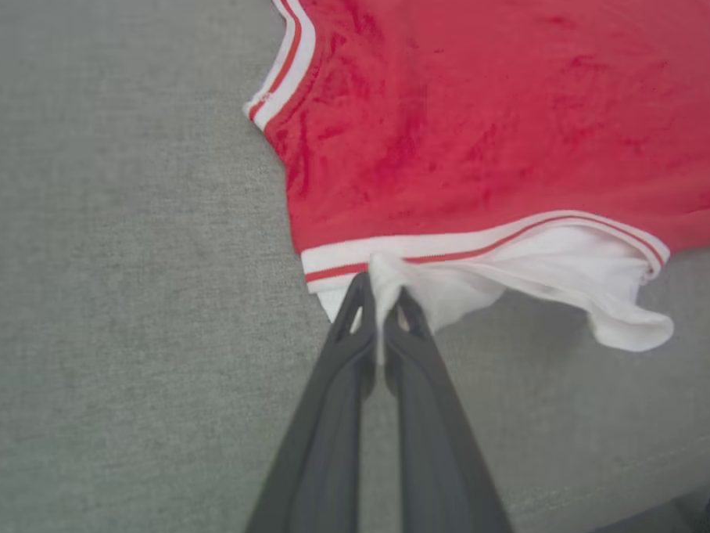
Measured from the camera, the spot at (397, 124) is 7.5 inches away.
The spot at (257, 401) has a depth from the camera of 5.7 inches.
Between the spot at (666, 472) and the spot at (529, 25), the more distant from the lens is the spot at (529, 25).
